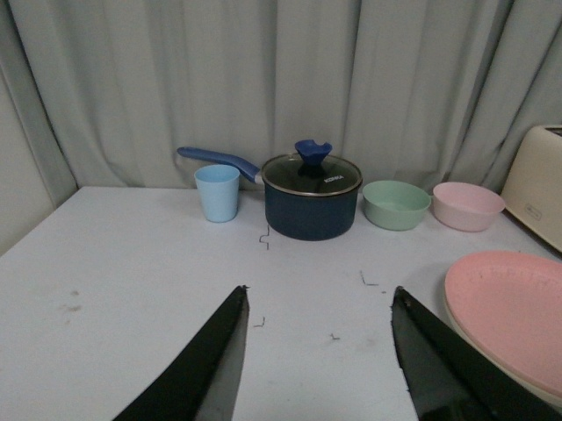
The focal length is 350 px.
[request] How far away does the spot at [193, 35] sit from the point where this was shot (mm)? No need to be exact. Don't use digits.
[reply] Five hundred thirty-eight millimetres
[request] How far does the camera sit from the spot at [16, 337] (mm)? No need to be exact. Don't use digits.
[reply] Four hundred nine millimetres
[request] Camera-to-spot at [276, 78] range (mm)? No need to be exact. Don't use digits.
[reply] Five hundred seventy-six millimetres
